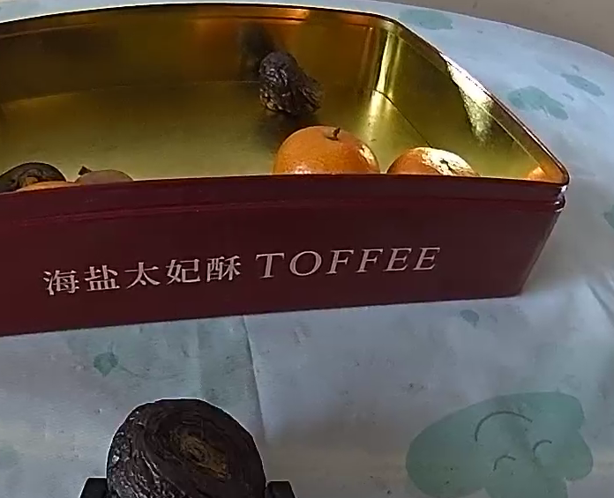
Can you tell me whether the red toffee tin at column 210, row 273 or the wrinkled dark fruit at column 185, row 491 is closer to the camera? the wrinkled dark fruit
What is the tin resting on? A pale cloth with green patterns
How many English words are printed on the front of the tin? There is one English word on the front of the tin.
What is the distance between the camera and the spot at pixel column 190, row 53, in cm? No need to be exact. approximately 29 centimeters
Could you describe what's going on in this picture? An open dark red tin with a shiny gold inside holds some orange citrus fruit and dark, wrinkled items. Its front has Chinese characters and the word TOFFEE in pale lettering. Another dark, wrinkled round item is in the foreground, near the bottom edge of the view.
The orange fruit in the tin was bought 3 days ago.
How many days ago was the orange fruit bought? 3 days ago
